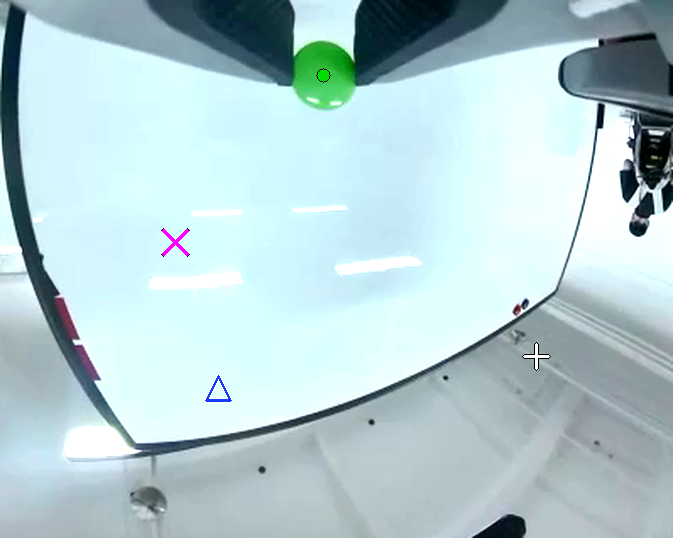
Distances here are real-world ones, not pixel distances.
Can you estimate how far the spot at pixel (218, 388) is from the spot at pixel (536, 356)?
~3170 mm
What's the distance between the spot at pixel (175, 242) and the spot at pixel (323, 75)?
~190 mm
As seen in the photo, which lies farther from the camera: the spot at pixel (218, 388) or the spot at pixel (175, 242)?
the spot at pixel (218, 388)
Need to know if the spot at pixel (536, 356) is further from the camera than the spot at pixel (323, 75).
yep
